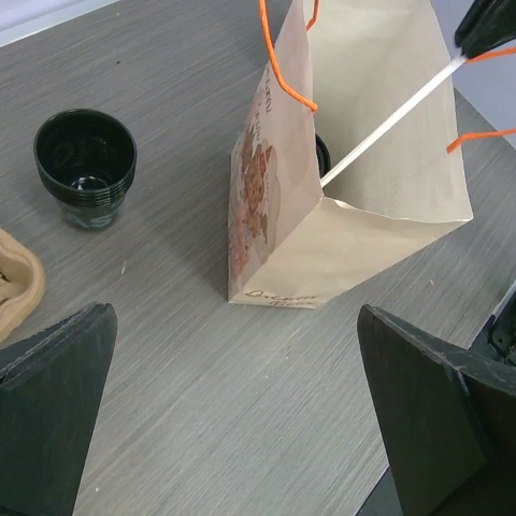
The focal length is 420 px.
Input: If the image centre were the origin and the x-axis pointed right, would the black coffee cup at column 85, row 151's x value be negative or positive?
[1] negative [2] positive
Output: [1]
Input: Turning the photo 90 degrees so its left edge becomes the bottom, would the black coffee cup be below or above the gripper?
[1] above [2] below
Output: [2]
